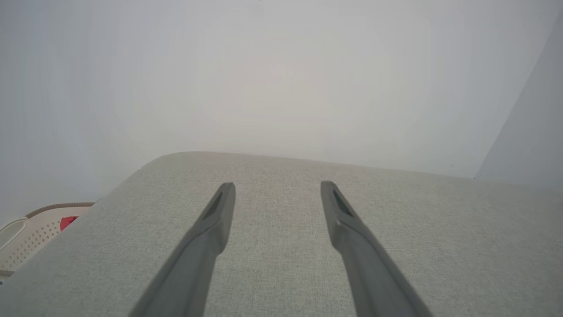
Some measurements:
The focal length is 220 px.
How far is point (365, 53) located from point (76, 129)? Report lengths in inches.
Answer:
The estimated distance from point (76, 129) to point (365, 53) is 35.2 inches.
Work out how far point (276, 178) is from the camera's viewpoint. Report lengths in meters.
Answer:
Point (276, 178) appears at a camera distance of 0.373 meters.
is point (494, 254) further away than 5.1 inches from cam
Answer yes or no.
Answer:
Yes.
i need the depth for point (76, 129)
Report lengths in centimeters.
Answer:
Looking through the camera, point (76, 129) is about 65.7 centimeters away.
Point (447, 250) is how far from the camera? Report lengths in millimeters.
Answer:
In this image, the depth of point (447, 250) is roughly 254 millimeters.
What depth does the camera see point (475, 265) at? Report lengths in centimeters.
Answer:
Looking through the camera, point (475, 265) is about 23.8 centimeters away.
